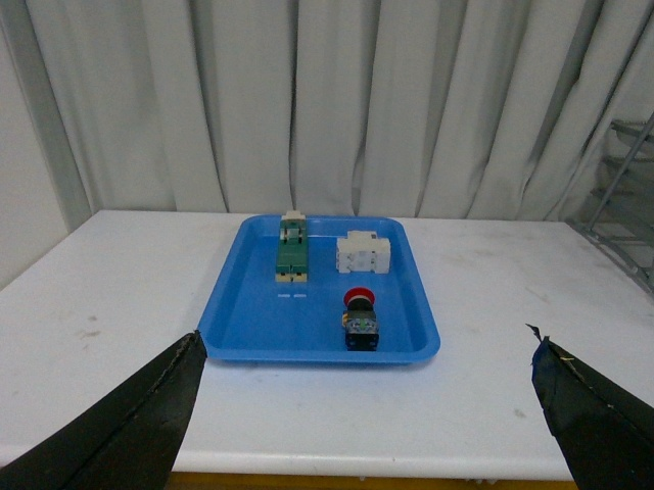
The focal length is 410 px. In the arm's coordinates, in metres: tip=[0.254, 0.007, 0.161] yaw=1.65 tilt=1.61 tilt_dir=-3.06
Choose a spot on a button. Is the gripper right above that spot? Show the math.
Button: pixel (360, 317)
Spot straight below the gripper: below the image
Offset right in the image ≈ 0.034 m
Offset up in the image ≈ 0.294 m
Image right, in the arm's axes = (cos(yaw), sin(yaw)) = (cos(1.65), sin(1.65)) = (-0.079, 0.997)
Image up, in the arm's axes = (-sin(yaw), cos(yaw)) = (-0.997, -0.079)
Move = offset right * image right + offset up * image up = 0.034 * (-0.079, 0.997) + 0.294 * (-0.997, -0.079) = (-0.296, 0.011) m
Target = tip + move = (0.254, 0.007) + (-0.296, 0.011) = (-0.042, 0.018) m
Distance to move = sqrt((-0.296)^2 + 0.011^2) = 0.296 m
Lined up (within 0.02 m)? 0.296 >= 0.02, so no
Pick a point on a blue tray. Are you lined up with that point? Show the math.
Blue tray: pixel (245, 317)
Spot straight below the gripper: below the image
Offset right in the image ≈ -0.104 m
Offset up in the image ≈ 0.334 m
Image right, in the arm's axes = (cos(yaw), sin(yaw)) = (cos(1.65), sin(1.65)) = (-0.079, 0.997)
Image up, in the arm's axes = (-sin(yaw), cos(yaw)) = (-0.997, -0.079)
Move = offset right * image right + offset up * image up = -0.104 * (-0.079, 0.997) + 0.334 * (-0.997, -0.079) = (-0.325, -0.130) m
Target = tip + move = (0.254, 0.007) + (-0.325, -0.130) = (-0.071, -0.123) m
Distance to move = sqrt((-0.325)^2 + (-0.130)^2) = 0.350 m
Lined up (within 0.02 m)? 0.350 >= 0.02, so no
